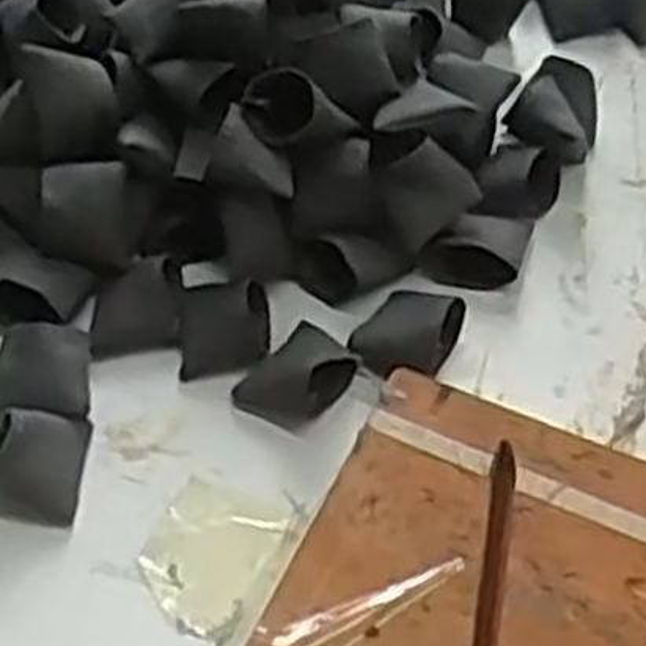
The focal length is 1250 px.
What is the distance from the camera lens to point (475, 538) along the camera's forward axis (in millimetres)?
449

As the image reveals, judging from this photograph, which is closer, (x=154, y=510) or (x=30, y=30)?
(x=154, y=510)

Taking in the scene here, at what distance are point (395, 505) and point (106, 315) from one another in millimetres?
145

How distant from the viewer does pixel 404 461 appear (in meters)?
0.468

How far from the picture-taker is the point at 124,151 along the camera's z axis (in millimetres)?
522

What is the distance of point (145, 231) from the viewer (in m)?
0.528

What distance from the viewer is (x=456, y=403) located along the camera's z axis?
484 millimetres

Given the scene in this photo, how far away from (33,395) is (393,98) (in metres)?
0.192

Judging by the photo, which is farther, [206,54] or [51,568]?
[206,54]

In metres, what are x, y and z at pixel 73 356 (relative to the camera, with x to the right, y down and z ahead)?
(-0.097, 0.013, 0.494)

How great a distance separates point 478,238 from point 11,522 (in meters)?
0.217

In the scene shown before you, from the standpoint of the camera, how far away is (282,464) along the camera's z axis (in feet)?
1.585

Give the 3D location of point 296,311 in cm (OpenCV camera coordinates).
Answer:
(-1.1, -0.5, 53.1)

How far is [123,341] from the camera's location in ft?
1.685

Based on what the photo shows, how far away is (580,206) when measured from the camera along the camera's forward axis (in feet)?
1.847

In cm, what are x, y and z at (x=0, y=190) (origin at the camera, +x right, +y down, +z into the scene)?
(-13.5, -5.6, 53.5)

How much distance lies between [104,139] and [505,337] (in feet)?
0.611

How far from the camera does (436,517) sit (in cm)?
45.5

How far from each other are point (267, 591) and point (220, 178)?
0.161 m

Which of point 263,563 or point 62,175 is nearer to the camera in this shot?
point 263,563

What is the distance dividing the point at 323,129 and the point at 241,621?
0.196m
